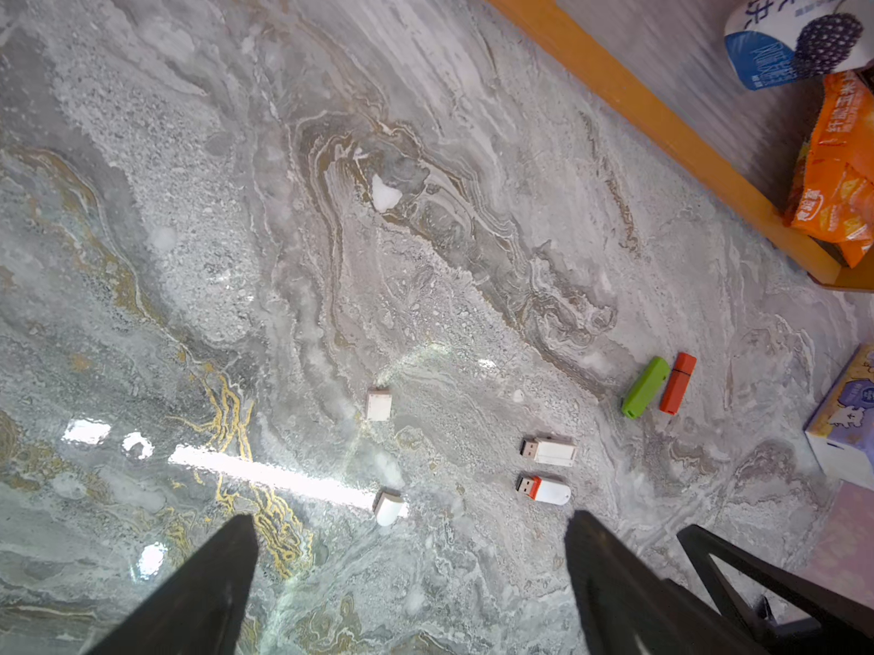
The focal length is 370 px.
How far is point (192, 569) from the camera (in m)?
0.073
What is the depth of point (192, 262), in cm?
20.3
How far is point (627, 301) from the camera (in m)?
0.317
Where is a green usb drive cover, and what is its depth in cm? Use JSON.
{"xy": [654, 376], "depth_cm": 33.1}
